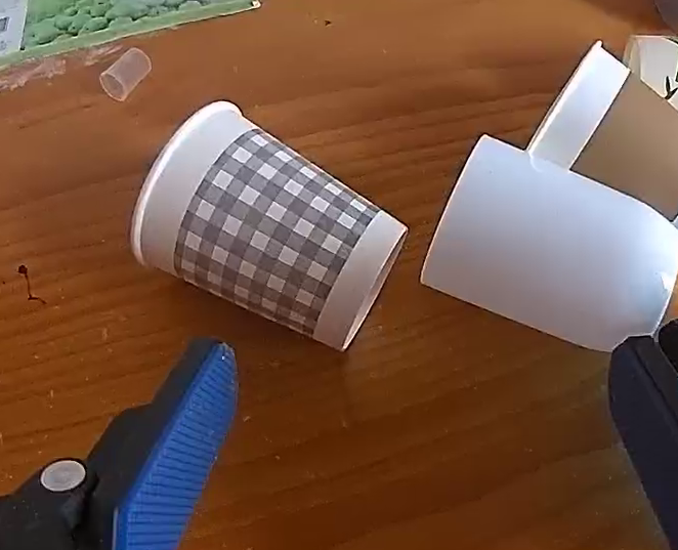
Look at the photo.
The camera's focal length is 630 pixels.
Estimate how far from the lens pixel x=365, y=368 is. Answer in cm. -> Roughly 24.3 cm.
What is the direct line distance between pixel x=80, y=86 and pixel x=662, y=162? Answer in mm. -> Roughly 297 mm.
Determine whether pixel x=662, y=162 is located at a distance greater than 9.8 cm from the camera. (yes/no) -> Yes.
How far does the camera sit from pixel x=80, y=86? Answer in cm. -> Roughly 31.8 cm.
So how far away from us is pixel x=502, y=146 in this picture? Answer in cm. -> Roughly 22.8 cm.
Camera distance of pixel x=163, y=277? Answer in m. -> Roughly 0.262 m.
